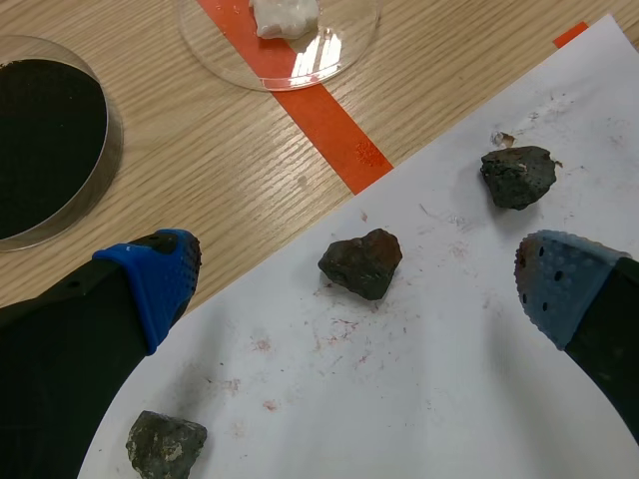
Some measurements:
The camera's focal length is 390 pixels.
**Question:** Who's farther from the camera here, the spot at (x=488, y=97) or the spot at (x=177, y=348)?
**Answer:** The spot at (x=488, y=97)

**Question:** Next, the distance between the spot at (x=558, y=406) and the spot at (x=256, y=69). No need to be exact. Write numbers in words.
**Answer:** Eighteen centimetres

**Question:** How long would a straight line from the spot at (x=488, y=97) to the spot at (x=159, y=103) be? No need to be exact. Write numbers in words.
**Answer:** Fourteen centimetres

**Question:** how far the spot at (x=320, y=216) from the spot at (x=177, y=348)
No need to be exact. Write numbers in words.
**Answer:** Seven centimetres

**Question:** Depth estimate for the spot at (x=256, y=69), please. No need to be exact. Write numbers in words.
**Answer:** Seventeen centimetres

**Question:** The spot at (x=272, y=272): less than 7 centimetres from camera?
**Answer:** No

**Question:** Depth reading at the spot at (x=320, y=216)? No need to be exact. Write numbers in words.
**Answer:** Fifteen centimetres

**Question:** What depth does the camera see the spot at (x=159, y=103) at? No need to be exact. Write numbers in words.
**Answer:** Seventeen centimetres

